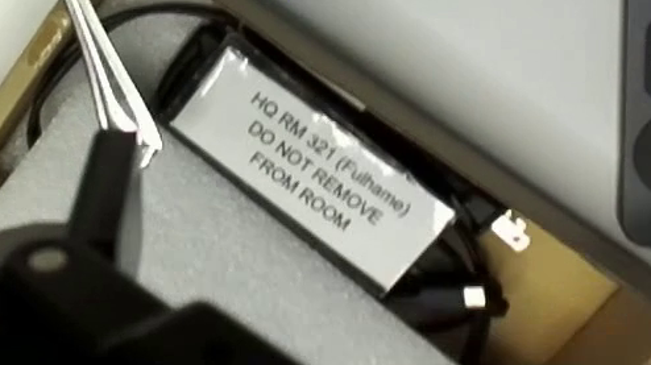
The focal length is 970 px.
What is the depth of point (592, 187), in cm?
38.5
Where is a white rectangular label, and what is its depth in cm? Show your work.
Position in the image: (295, 157)
Opposite edges: (201, 84), (422, 252)
Size in the image = sqrt((422 - 201)^2 + (252 - 84)^2) = 278 px
Real size ≈ 10.3 cm
Distance = focal length * real size / size in the image = 970 * 10.3 / 278 = 35.9 cm
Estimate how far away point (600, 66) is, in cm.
37.1
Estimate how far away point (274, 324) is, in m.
0.35
